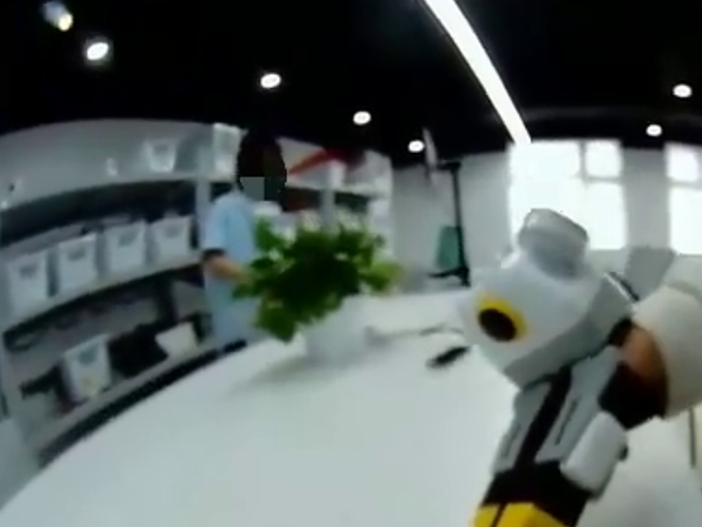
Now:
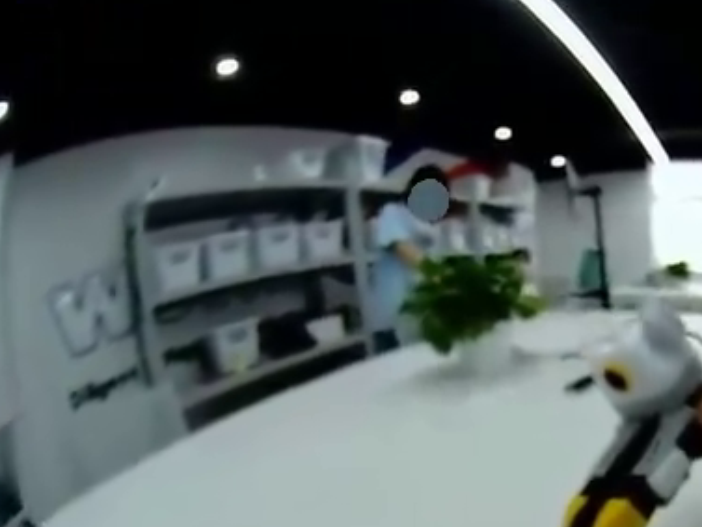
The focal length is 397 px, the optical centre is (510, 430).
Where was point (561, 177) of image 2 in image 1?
[419, 161]
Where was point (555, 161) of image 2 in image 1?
[414, 145]
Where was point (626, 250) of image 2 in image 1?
[485, 232]
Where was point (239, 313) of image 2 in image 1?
[90, 331]
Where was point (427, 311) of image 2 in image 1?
[264, 293]
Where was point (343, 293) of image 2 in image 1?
[194, 298]
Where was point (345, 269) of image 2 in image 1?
[194, 270]
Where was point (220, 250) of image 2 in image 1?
[68, 258]
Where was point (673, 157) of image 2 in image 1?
[535, 137]
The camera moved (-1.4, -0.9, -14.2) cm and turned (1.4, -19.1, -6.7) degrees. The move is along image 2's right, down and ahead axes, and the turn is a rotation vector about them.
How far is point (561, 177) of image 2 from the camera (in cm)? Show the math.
Match in image 1: (419, 161)
Lens distortion: too large to triangulate
Estimated depth ≈ 440.3 cm
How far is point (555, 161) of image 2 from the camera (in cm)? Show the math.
Match in image 1: (414, 145)
Lens distortion: too large to triangulate
Estimated depth ≈ 436.5 cm
